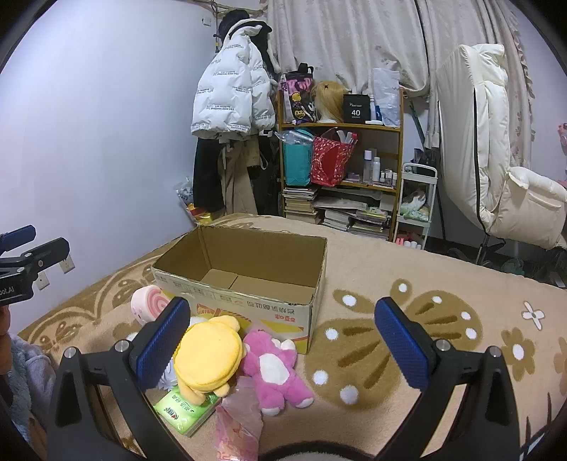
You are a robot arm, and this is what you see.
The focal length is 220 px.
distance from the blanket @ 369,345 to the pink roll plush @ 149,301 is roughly 0.333 m
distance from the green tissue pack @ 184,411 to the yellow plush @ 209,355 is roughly 0.086 m
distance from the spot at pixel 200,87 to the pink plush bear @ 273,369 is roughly 1.168 m
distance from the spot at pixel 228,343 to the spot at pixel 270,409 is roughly 0.086 m
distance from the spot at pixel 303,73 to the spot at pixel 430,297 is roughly 1.202 m
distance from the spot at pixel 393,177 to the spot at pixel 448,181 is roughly 0.325 m
